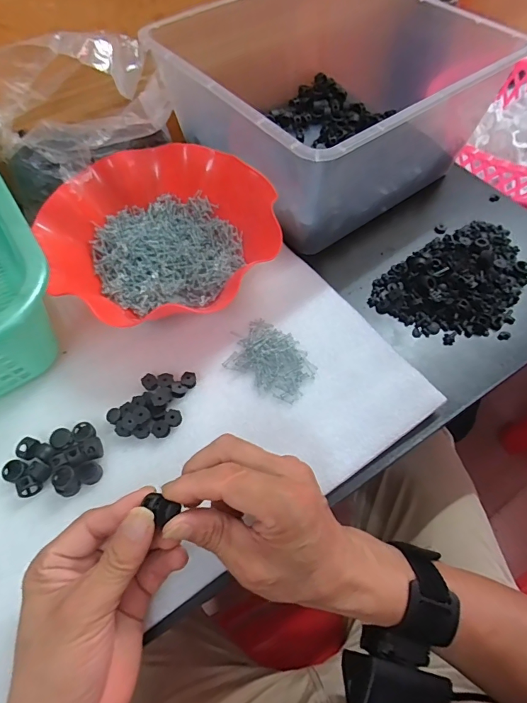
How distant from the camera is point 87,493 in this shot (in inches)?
12.65

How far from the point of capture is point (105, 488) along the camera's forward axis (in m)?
0.324

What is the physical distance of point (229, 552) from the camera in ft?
0.779

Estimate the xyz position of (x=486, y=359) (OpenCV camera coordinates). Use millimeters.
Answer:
(207, 8, 380)

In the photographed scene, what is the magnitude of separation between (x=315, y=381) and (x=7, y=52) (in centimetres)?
41.1

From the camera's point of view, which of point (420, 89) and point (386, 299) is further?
point (420, 89)

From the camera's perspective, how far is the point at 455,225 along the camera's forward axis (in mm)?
458

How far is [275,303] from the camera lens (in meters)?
0.401

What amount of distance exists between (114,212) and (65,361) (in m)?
0.170

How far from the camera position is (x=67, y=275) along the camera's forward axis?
393 millimetres

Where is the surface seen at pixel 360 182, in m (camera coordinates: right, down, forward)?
(0.096, -0.166, 0.403)

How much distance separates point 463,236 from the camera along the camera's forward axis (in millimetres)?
437

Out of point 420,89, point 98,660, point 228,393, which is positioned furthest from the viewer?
point 420,89

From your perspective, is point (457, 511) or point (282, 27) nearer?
point (457, 511)

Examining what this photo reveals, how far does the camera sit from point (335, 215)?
41.7cm

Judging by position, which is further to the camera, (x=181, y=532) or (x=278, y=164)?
(x=278, y=164)

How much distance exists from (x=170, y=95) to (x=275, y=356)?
34.2 centimetres

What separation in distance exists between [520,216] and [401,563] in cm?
39.4

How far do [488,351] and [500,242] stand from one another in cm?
13.7

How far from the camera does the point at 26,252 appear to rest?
0.312 metres

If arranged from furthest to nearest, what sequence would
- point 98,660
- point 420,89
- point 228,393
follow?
point 420,89, point 228,393, point 98,660

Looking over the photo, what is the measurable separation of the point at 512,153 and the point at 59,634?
0.723 metres

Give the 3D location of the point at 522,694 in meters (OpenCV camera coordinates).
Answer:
(0.170, 0.225, 0.269)
